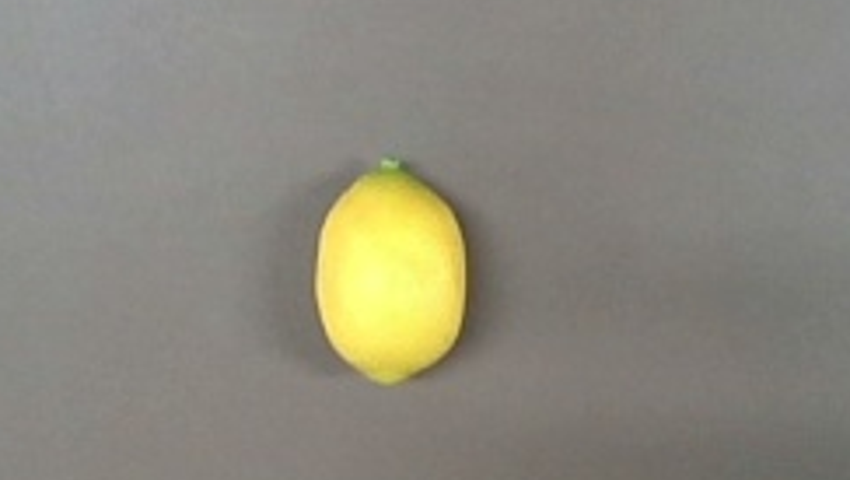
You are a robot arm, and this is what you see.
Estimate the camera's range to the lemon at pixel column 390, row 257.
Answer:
That's 54.6 centimetres.
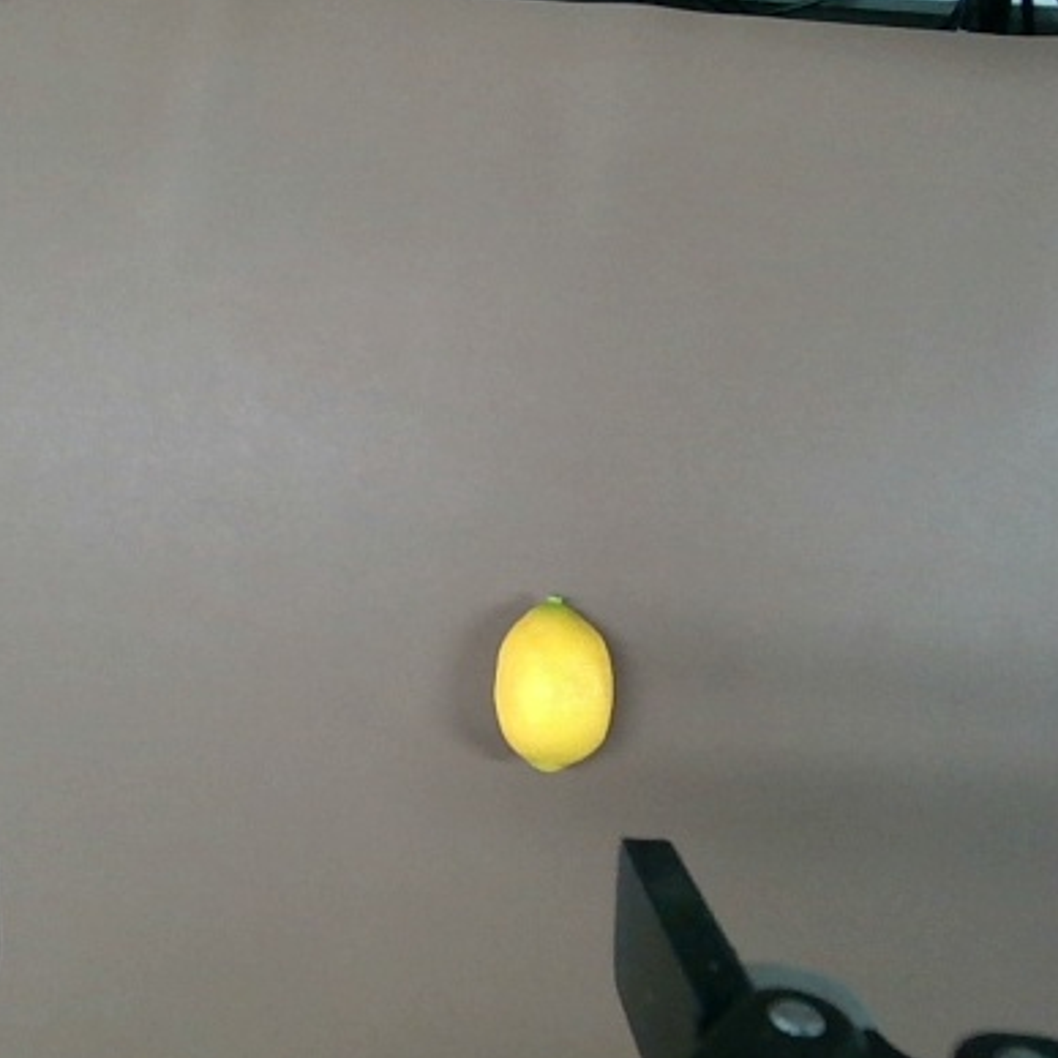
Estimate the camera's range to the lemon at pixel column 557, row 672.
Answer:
That's 54.9 centimetres.
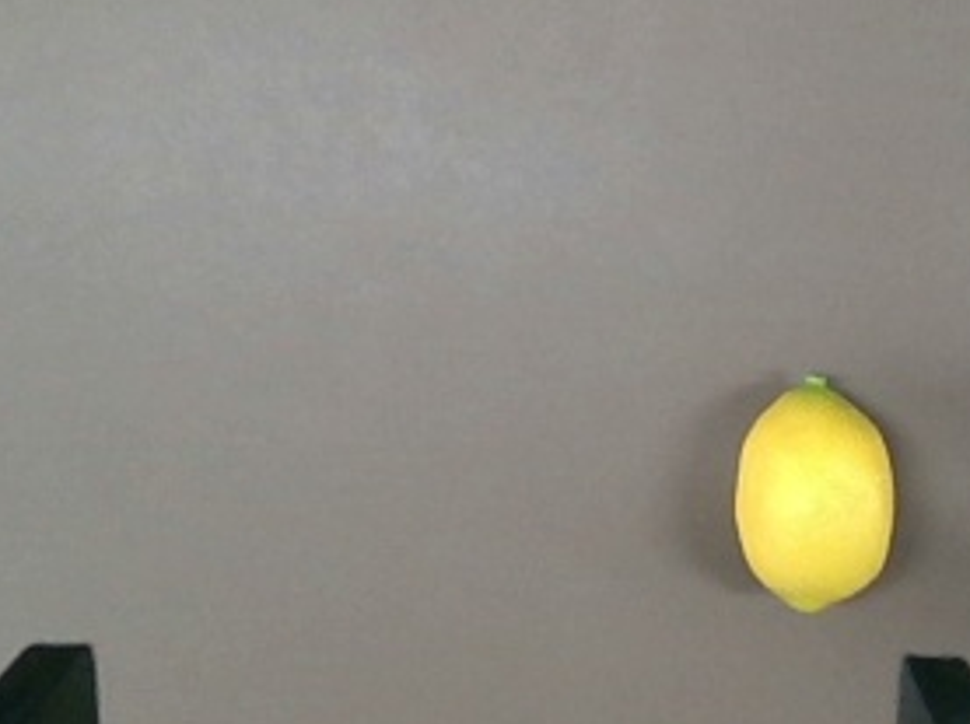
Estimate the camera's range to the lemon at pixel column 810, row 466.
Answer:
That's 52.8 centimetres.
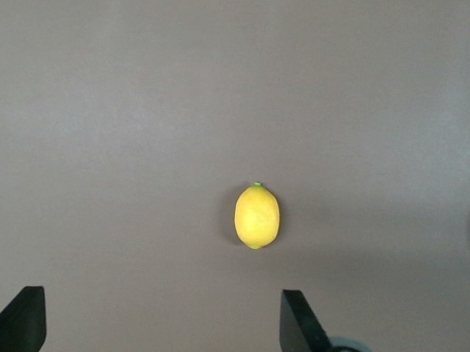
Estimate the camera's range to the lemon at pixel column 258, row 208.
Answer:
That's 54.6 centimetres.
